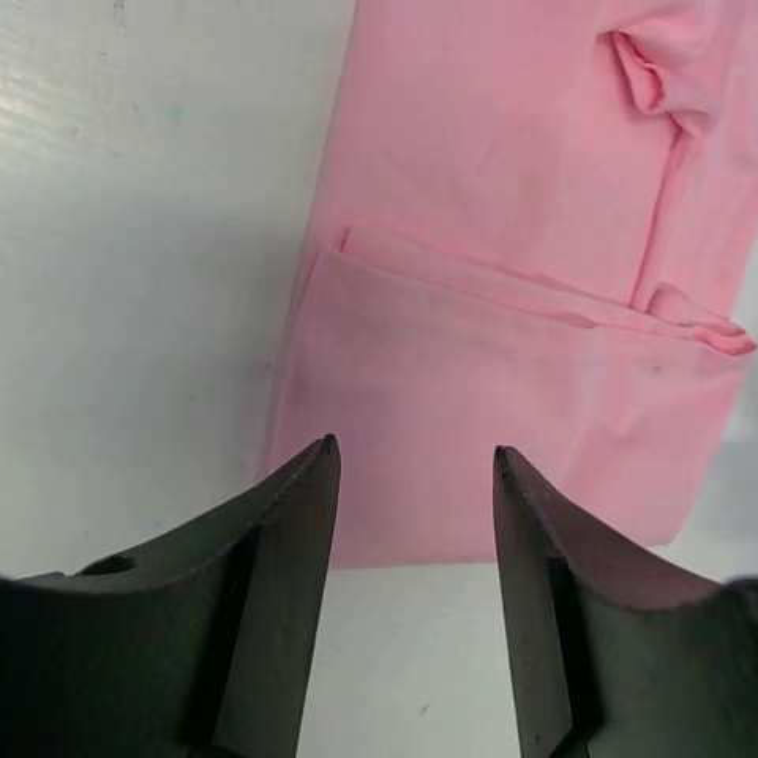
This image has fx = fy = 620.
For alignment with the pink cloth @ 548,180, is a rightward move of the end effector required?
yes
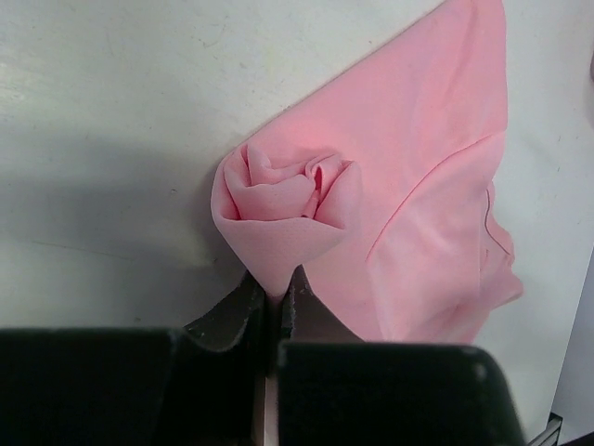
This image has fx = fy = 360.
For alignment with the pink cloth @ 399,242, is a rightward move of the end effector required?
yes
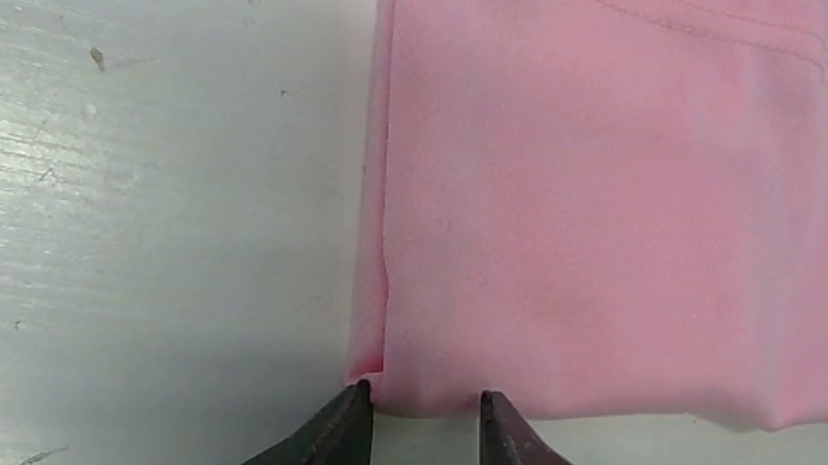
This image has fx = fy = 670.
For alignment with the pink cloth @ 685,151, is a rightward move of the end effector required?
yes
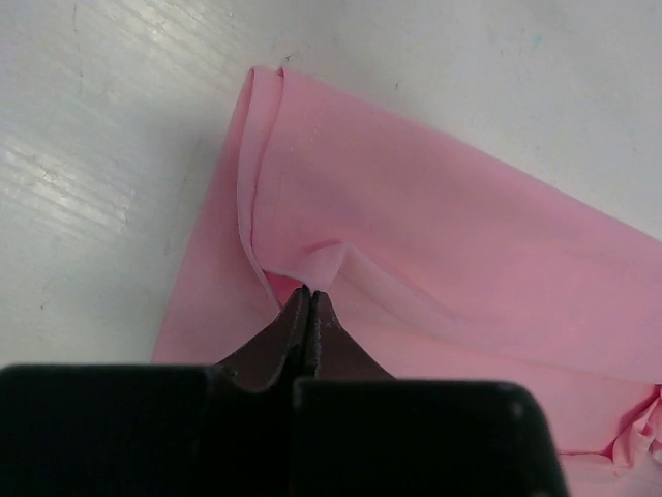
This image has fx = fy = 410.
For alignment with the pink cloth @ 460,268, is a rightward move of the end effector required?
yes
